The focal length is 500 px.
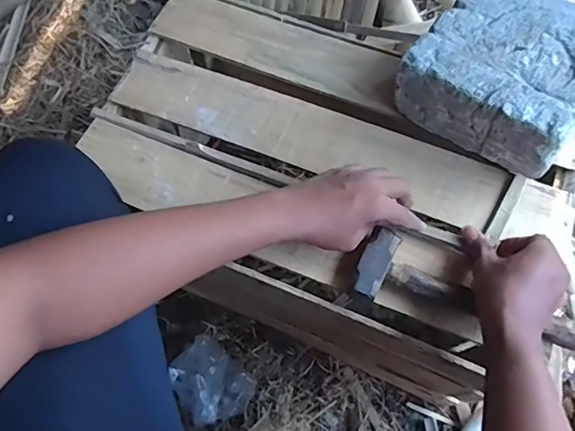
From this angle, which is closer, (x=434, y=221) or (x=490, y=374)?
(x=490, y=374)

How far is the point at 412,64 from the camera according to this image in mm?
556

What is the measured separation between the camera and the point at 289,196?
0.476 m

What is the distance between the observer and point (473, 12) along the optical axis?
1.886ft

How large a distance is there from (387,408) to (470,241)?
40.8 centimetres

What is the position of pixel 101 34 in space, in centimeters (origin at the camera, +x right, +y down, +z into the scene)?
(-39.4, -38.2, 102.6)

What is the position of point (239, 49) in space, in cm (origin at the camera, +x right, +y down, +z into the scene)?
(-6.7, -23.0, 67.4)

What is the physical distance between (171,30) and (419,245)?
17.36 inches

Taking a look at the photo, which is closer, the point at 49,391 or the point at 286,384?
the point at 49,391

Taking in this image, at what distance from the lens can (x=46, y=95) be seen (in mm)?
986

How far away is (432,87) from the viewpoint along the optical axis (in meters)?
0.551

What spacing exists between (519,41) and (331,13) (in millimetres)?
528

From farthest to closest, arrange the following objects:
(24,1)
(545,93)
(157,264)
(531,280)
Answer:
(24,1) > (545,93) > (531,280) > (157,264)

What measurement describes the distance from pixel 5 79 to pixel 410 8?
831 mm

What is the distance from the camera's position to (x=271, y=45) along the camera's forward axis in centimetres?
67.0

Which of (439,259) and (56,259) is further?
(439,259)

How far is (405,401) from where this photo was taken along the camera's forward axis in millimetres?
834

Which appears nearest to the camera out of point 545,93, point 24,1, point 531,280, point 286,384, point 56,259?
point 56,259

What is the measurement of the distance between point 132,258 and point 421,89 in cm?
37.2

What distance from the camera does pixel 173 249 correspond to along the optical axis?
0.410 meters

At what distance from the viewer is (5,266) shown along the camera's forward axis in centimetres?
34.5

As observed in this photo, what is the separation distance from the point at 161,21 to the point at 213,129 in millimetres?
195

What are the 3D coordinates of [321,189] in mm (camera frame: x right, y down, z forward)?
(33, -27, 492)
